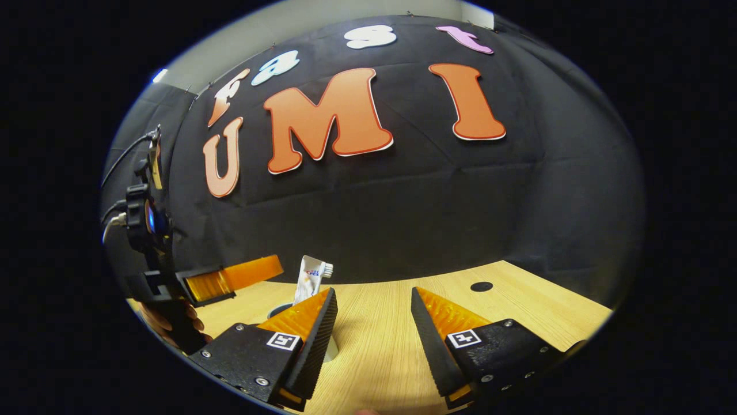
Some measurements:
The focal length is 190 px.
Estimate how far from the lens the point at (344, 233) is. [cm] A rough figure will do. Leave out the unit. 50
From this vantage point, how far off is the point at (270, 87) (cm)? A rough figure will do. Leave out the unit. 47
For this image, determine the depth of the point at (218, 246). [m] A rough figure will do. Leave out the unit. 0.61
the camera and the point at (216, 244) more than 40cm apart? yes
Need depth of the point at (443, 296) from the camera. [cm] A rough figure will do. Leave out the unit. 34
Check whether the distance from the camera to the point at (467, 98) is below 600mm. yes
